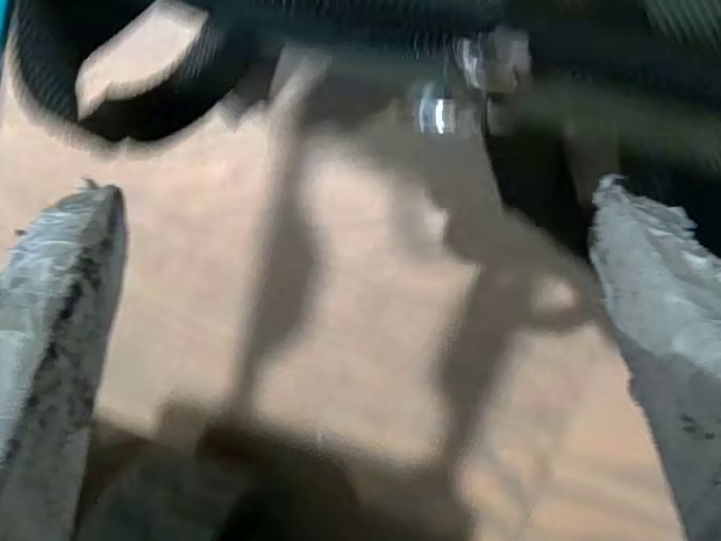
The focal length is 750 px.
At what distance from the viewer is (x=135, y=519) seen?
0.311 metres

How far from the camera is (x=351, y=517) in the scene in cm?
39.7

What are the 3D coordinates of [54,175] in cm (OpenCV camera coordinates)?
(-15.6, -4.8, 36.9)

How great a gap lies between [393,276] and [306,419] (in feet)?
0.311

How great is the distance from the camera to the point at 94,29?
0.170 metres

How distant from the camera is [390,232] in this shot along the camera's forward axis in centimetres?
33.1

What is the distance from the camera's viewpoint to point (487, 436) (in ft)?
1.162

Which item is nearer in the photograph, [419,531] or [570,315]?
[570,315]

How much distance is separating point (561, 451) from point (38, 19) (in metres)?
0.281

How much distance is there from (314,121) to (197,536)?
18.1 centimetres

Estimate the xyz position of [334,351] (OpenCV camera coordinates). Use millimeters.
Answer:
(-14, 39, 362)

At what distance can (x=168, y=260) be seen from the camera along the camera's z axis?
1.214 feet

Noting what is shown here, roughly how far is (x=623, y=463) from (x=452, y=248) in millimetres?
121

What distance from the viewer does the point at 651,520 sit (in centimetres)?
34.6

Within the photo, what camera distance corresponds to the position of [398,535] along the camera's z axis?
0.392 metres

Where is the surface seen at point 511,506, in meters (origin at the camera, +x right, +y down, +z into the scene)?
(0.070, 0.112, 0.365)

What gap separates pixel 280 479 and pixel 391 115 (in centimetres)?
20.5

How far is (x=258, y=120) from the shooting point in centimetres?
32.8

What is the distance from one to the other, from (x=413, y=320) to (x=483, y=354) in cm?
3.4
